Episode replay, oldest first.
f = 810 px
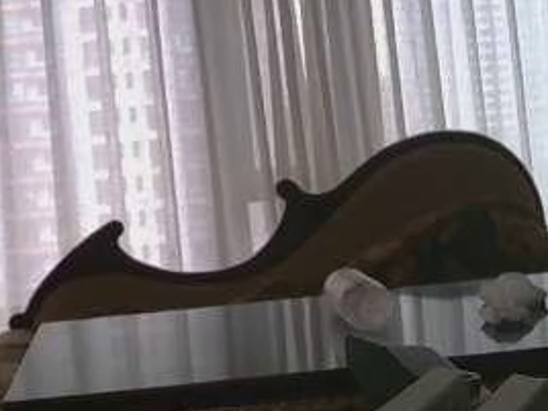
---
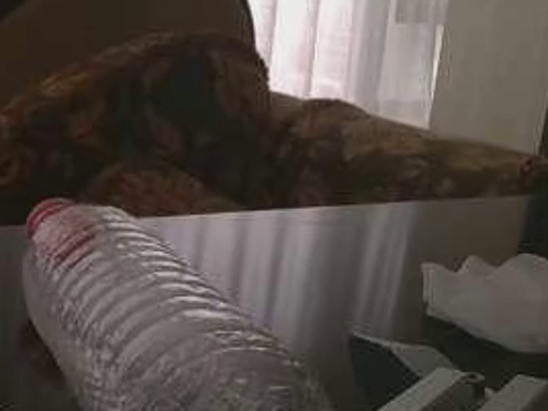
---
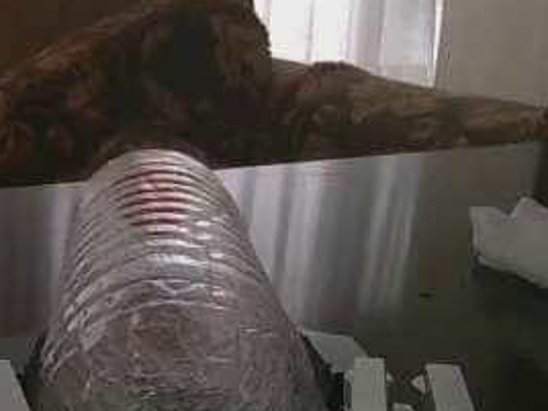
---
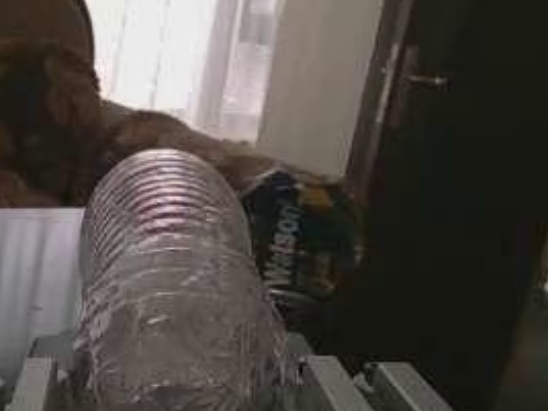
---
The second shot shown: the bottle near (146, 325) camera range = 0.24 m.
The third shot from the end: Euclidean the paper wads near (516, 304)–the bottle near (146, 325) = 0.22 m.
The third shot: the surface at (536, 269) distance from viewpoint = 0.36 m.
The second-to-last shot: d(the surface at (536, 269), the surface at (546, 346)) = 0.05 m.
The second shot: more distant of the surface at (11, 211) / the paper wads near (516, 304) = The surface at (11, 211).
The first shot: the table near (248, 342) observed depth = 1.00 m.
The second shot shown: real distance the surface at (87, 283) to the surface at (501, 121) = 2.28 m.
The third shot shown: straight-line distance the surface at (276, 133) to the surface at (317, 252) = 1.26 m.
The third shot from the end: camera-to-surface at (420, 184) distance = 1.44 m.
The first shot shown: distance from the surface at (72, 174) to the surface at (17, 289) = 0.48 m.
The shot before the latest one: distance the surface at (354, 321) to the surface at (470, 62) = 2.27 m.
